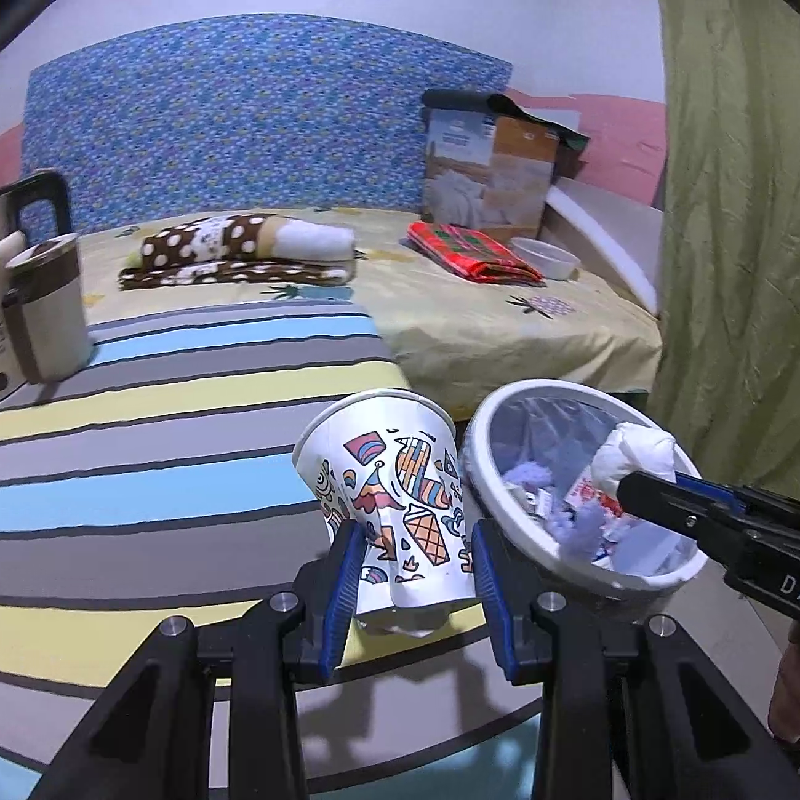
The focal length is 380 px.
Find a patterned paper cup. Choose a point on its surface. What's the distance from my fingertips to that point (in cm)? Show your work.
Where the fingertips would meet: at (418, 529), depth: about 13.1 cm
Patterned paper cup: at (378, 456), depth: about 12.5 cm
Forward = object depth - fingertip depth = 12.5 - 13.1 = -0.6 cm
Right of the fingertips: about -1.4 cm
Down from the fingertips: about -2.6 cm
Distance = sqrt(forward^2 + right^2 + down^2) = sqrt((-0.6)^2 + (-1.4)^2 + (-2.6)^2) = 3.0 cm
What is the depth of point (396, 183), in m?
1.279
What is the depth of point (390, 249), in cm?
94.2
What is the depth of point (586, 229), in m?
1.066
